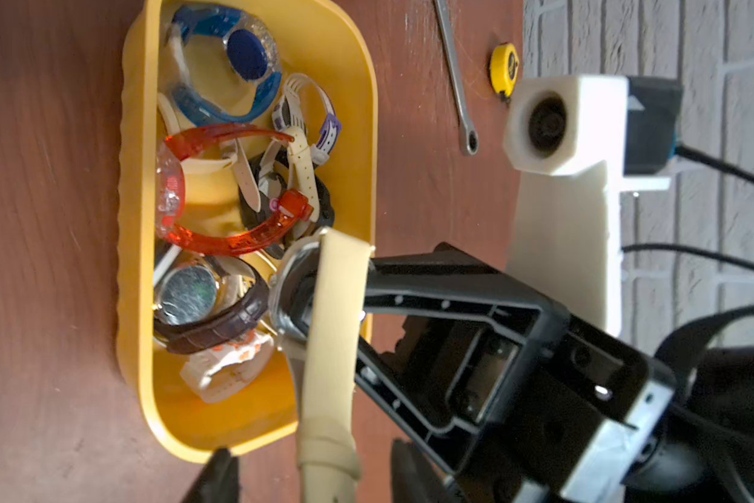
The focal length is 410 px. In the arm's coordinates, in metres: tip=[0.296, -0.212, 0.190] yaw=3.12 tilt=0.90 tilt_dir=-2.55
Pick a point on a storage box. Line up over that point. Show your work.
Storage box: at (137, 167)
Going straight down, the gripper lands at: (321, 452)
Error right in the picture: about 0.010 m, after correcting for the viewing angle (in raw pixels, the point is left of the landing spot)
Error up in the picture: about 0.075 m
Picture right, in the arm's axes = (cos(yaw), sin(yaw)) = (cos(3.12), sin(3.12)) = (-1.000, 0.022)
Picture up, in the arm's axes = (-sin(yaw), cos(yaw)) = (-0.022, -1.000)
Move = error right * picture right + error up * picture up = 0.010 * (-1.000, 0.022) + 0.075 * (-0.022, -1.000) = (-0.012, -0.075) m
Target = tip + move = (0.296, -0.212) + (-0.012, -0.075) = (0.284, -0.287) m
Length of the move = sqrt((-0.012)^2 + (-0.075)^2) = 0.076 m
Lined up before the move (within 0.02 m)? 0.076 >= 0.02, so no
